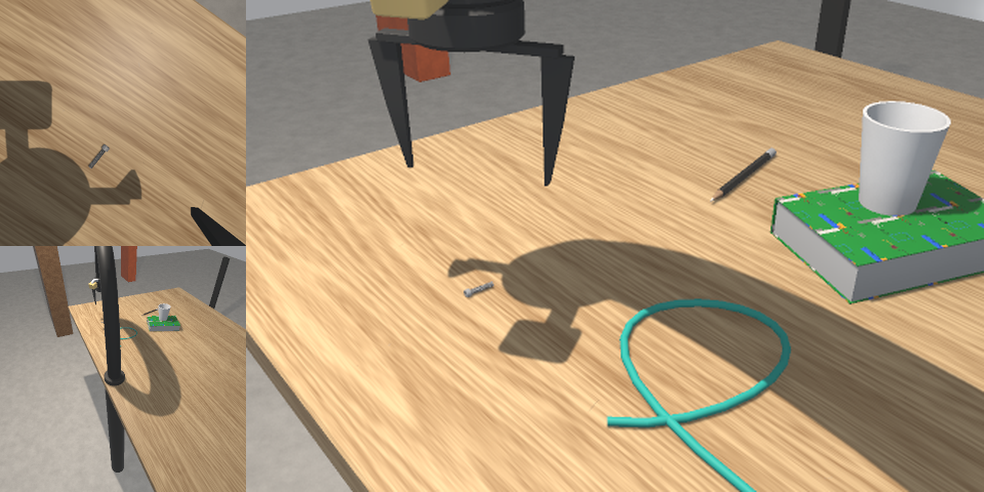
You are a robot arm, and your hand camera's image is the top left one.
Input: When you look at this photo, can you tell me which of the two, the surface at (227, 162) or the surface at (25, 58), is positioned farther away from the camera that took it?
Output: The surface at (227, 162).
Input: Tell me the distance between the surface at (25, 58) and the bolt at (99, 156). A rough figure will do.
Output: Approximately 10 cm.
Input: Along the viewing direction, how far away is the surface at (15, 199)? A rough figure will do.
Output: Approximately 23 cm.
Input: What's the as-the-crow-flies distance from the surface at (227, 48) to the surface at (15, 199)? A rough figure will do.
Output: Approximately 22 cm.
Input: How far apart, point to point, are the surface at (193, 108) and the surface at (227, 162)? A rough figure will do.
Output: Approximately 6 cm.
